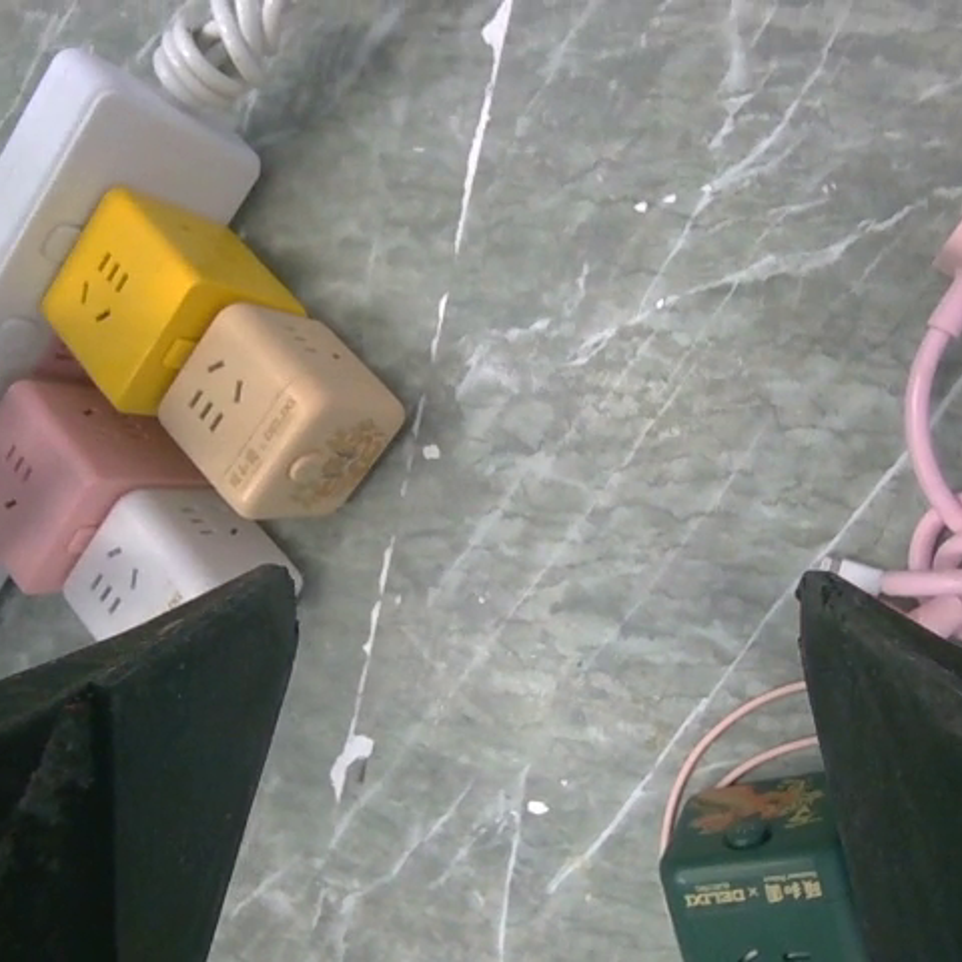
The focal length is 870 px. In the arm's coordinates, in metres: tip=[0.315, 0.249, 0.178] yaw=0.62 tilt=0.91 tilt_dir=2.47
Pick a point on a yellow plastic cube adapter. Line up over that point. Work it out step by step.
Yellow plastic cube adapter: pixel (157, 269)
Going straight down, the gripper lands at: (726, 527)
Gap right in the picture ≈ -0.183 m
Gap up in the picture ≈ 0.090 m
Picture right, in the arm's axes = (cos(yaw), sin(yaw)) = (cos(0.62), sin(0.62)) = (0.814, 0.581)
Picture up, in the arm's axes = (-sin(yaw), cos(yaw)) = (-0.581, 0.814)
Move = gap right · picture right + gap up · picture up = -0.183 · (0.814, 0.581) + 0.090 · (-0.581, 0.814) = (-0.201, -0.033) m
Target = tip + move = (0.315, 0.249) + (-0.201, -0.033) = (0.114, 0.216) m
Distance to move = √((-0.201)² + (-0.033)²) = 0.204 m
Lined up to begin with (within 0.02 m)? 0.204 ≥ 0.02, so no
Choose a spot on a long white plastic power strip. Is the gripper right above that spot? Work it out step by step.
Long white plastic power strip: pixel (103, 139)
Going straight down, the gripper lands at: (726, 527)
Gap right in the picture ≈ -0.199 m
Gap up in the picture ≈ 0.135 m
Picture right, in the arm's axes = (cos(yaw), sin(yaw)) = (cos(0.62), sin(0.62)) = (0.814, 0.581)
Picture up, in the arm's axes = (-sin(yaw), cos(yaw)) = (-0.581, 0.814)
Move = gap right · picture right + gap up · picture up = -0.199 · (0.814, 0.581) + 0.135 · (-0.581, 0.814) = (-0.240, -0.006) m
Target = tip + move = (0.315, 0.249) + (-0.240, -0.006) = (0.075, 0.243) m
Distance to move = √((-0.240)² + (-0.006)²) = 0.240 m
Lined up (within 0.02 m)? 0.240 ≥ 0.02, so no
